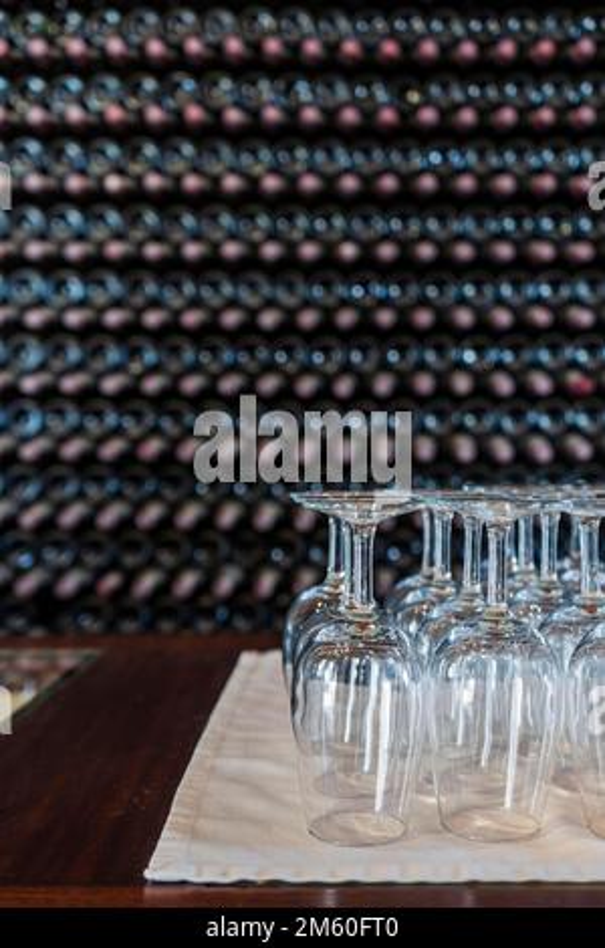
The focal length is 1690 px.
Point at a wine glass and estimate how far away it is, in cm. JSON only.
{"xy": [357, 696], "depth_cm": 89.9}
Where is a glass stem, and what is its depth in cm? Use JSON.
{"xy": [361, 567], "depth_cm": 92.3}
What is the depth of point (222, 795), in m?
0.976
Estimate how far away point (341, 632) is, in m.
0.917
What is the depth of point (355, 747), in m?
0.903
